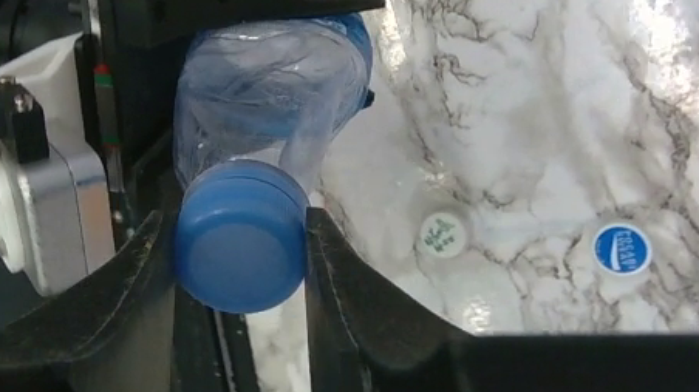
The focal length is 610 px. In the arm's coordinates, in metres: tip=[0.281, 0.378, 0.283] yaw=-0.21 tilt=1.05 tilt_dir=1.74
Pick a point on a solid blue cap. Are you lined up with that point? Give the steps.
Solid blue cap: at (241, 229)
Spot straight below the gripper: (495, 194)
Error right in the picture ≈ 0.009 m, ignoring height (the point only appears left of the landing spot because of the viewpoint)
Error up in the picture ≈ -0.001 m
Picture right, in the arm's axes = (cos(yaw), sin(yaw)) = (cos(-0.21), sin(-0.21)) = (0.978, -0.208)
Picture up, in the arm's axes = (-sin(yaw), cos(yaw)) = (0.208, 0.978)
Move = error right · picture right + error up · picture up = 0.009 · (0.978, -0.208) + (-0.001) · (0.208, 0.978) = (0.009, -0.003) m
Goal = tip + move = (0.281, 0.378) + (0.009, -0.003) = (0.290, 0.375) m
Length of the move = √(0.009² + (-0.003)²) = 0.009 m
Lined up (within 0.02 m)? 0.009 < 0.02, so yes
